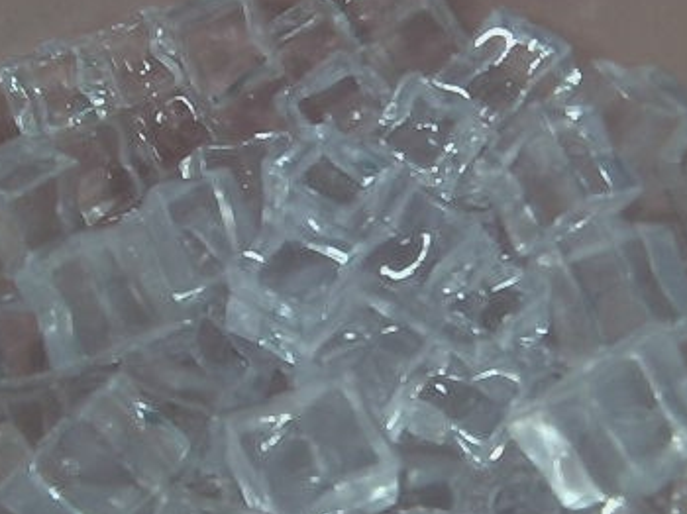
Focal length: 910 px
* **point column 116, row 179–point column 354, row 191 distance (centimeters):** 6
* **distance camera to point column 262, row 222 (centimeters):** 21
* **point column 214, row 57 distance from lens (centimeters):** 23
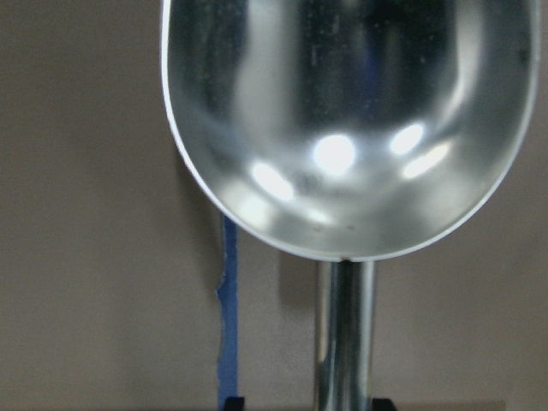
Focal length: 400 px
* **point column 231, row 311–point column 48, row 281 distance (centimeters):** 8
* **distance camera to point column 223, row 82 (centimeters):** 13
* **point column 231, row 311 distance from lens (centimeters):** 18
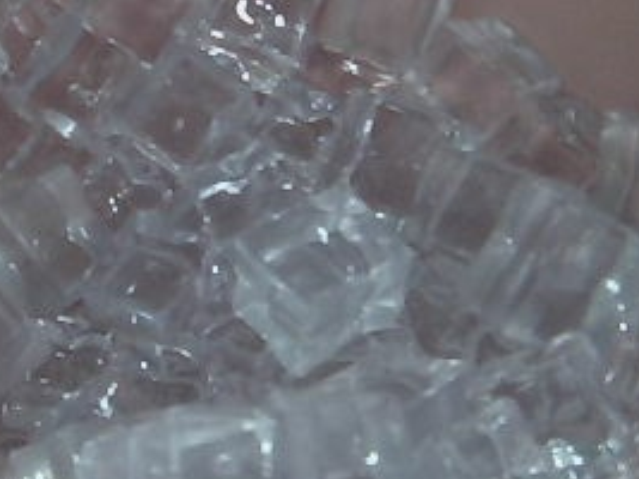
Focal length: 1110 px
* **point column 369, row 61–point column 214, row 288 distance (centimeters):** 6
* **distance camera to point column 369, row 61 (centimeters):** 24
* **point column 364, row 118 distance from lens (centimeters):** 22
